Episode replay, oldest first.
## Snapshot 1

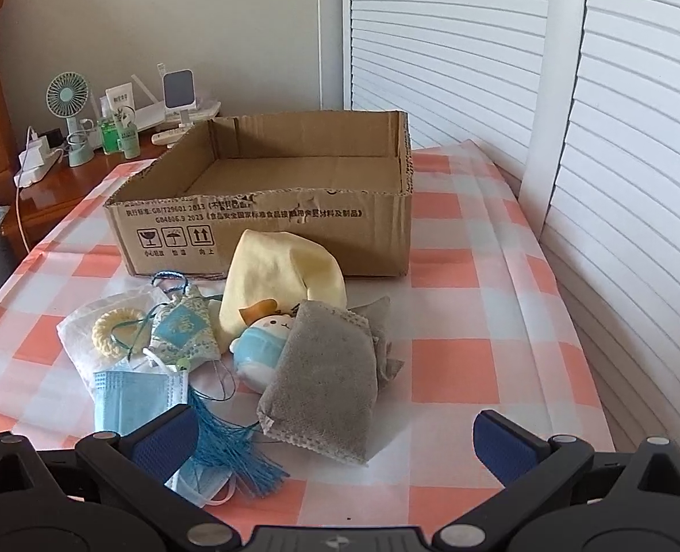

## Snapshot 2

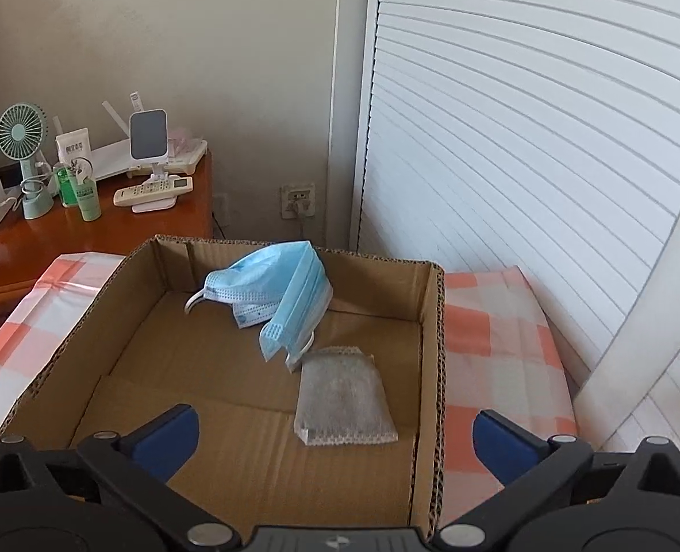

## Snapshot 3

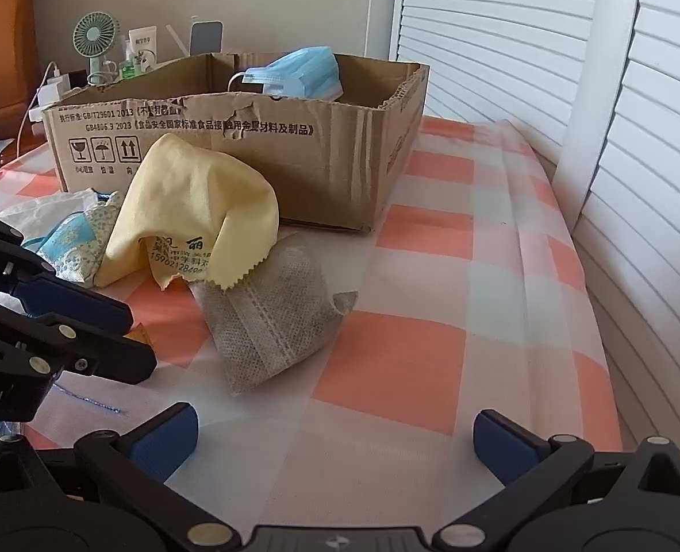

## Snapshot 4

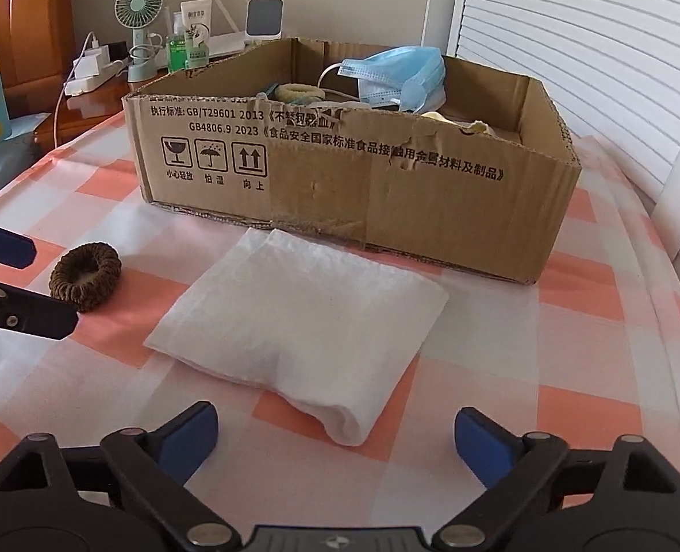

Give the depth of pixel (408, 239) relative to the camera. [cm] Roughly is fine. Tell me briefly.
Roughly 22cm.
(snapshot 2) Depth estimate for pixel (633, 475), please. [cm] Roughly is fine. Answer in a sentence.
I'd estimate 6cm.
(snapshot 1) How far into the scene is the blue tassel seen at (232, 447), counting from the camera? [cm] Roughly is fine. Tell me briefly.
Roughly 22cm from the viewpoint.
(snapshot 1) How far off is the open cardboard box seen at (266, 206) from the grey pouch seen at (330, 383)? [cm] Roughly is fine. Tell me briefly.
~15cm
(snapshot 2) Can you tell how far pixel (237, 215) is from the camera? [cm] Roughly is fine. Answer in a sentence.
The camera is 102cm from pixel (237, 215).
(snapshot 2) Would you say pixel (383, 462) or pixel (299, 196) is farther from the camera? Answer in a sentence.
The farther one is pixel (299, 196).
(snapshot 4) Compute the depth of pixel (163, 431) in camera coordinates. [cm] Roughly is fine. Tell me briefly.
Maybe 10cm.
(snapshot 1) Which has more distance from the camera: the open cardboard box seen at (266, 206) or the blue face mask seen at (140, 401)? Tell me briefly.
Looks like the open cardboard box.
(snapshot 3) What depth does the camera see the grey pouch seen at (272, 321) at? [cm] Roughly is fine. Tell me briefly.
Approximately 17cm.
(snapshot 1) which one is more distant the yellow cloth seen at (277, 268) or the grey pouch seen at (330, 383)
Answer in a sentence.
I think the yellow cloth.
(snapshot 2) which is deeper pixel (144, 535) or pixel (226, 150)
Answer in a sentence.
I think pixel (226, 150).
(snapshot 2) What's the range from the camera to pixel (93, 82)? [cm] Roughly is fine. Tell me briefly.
Roughly 71cm.
